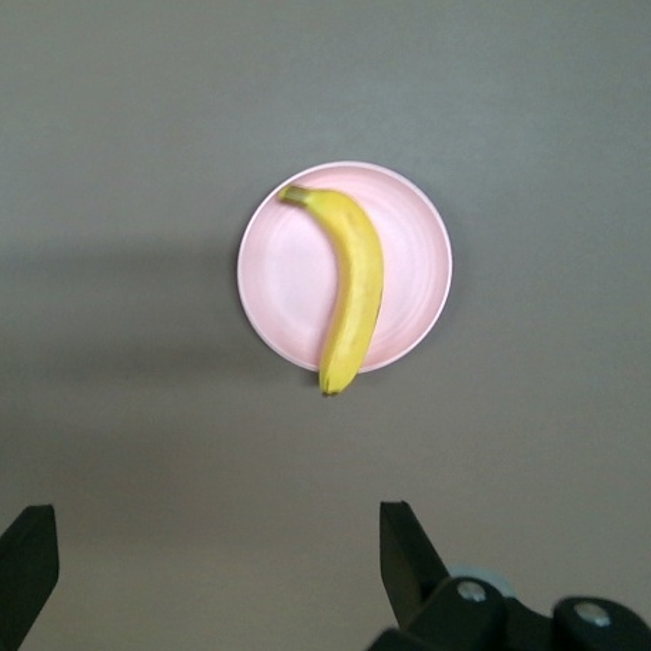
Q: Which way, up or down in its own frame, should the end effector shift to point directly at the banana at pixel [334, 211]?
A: Up
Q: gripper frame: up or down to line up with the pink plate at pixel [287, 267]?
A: Up
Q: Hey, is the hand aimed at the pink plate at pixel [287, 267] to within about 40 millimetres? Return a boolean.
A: False
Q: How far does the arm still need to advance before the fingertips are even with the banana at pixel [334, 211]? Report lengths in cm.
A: 33.8 centimetres
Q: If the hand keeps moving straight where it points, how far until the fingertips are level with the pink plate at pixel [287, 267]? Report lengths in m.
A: 0.375 metres
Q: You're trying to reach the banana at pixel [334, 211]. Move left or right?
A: Right
